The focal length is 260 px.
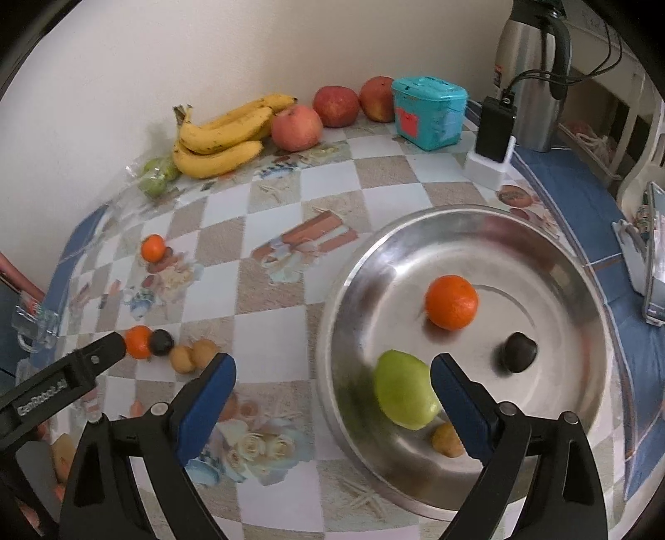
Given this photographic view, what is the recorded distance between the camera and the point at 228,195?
305mm

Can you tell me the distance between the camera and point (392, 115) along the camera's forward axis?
0.322 m

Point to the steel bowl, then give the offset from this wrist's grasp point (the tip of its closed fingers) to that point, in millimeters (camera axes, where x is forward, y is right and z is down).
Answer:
[416,224], offset (63, 67, -85)

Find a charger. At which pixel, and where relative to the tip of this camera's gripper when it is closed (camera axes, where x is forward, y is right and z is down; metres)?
(495, 137), offset (0.064, 0.172, -0.193)

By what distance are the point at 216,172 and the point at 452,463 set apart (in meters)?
0.439

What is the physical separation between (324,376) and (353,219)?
15.6 centimetres

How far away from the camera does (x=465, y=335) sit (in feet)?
0.568

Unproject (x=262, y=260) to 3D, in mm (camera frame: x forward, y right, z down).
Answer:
(242, -67, -24)

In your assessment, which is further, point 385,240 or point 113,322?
point 113,322

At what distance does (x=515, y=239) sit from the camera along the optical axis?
0.180 metres

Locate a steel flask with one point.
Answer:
(519, 48)

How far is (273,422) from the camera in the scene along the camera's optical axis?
16.8 cm

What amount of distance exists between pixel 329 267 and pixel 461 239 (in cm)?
12.0

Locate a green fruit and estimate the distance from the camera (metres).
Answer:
(405, 389), 0.135 metres

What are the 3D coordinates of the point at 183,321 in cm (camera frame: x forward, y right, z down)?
(22.7, -15.0, 3.7)

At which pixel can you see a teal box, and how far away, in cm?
(428, 112), 23.4 cm

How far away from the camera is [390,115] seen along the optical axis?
322 millimetres

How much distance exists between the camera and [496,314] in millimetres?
175

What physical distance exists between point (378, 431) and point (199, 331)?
180 mm

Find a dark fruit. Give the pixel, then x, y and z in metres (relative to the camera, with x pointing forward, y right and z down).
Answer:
(518, 352), at (0.137, 0.129, 0.046)

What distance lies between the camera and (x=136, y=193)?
0.348 metres
